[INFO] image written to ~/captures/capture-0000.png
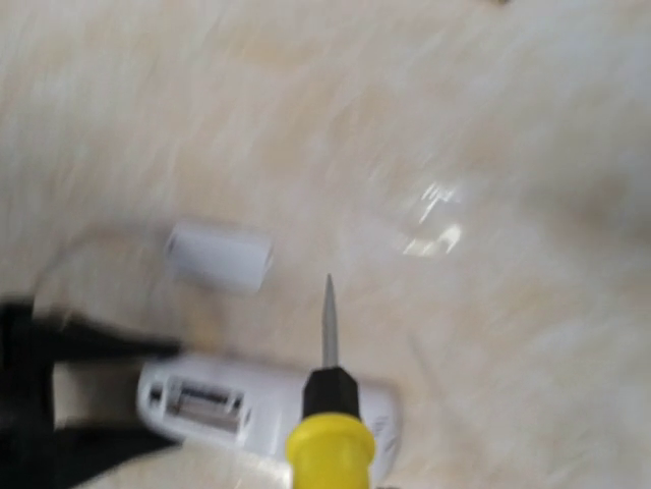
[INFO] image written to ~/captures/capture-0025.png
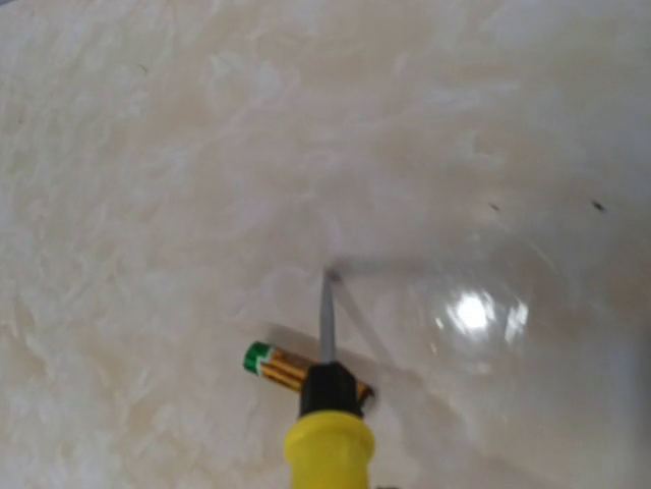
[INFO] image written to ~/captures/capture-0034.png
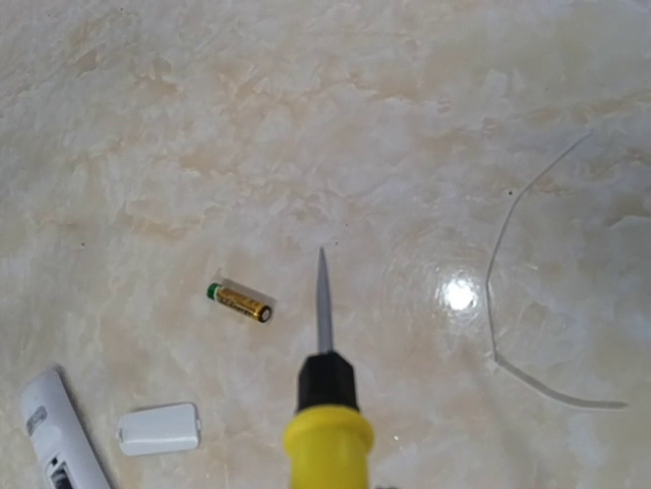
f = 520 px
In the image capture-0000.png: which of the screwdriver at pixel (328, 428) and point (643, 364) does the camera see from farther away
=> Point (643, 364), I'd say.
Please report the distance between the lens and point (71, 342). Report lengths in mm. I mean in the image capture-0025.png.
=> About 219 mm from the camera.
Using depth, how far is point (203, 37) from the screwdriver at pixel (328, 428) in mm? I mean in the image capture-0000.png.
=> approx 277 mm
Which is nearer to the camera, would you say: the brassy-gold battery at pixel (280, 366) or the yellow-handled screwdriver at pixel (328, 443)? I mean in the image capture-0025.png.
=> The yellow-handled screwdriver, by the look of it.
